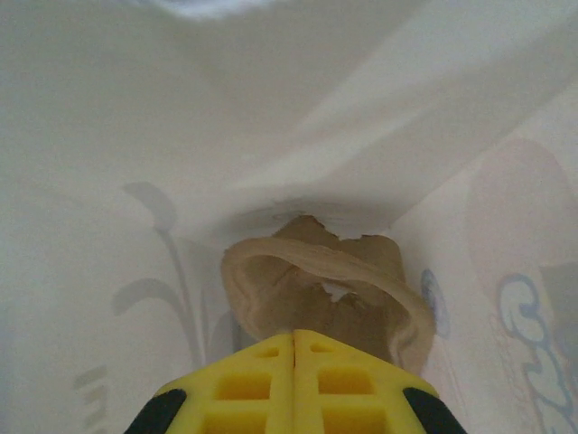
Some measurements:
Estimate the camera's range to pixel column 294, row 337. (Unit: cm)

8.6 centimeters, roughly.

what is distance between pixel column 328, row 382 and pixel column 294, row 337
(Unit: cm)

Around 1.7 centimeters.

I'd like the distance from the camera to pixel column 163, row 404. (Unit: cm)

Approximately 5.9 centimeters.

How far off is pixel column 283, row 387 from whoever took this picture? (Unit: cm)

6.4 centimeters or so.

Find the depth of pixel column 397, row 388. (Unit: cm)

6.3 centimeters from the camera.

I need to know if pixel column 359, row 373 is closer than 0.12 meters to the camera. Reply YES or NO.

YES

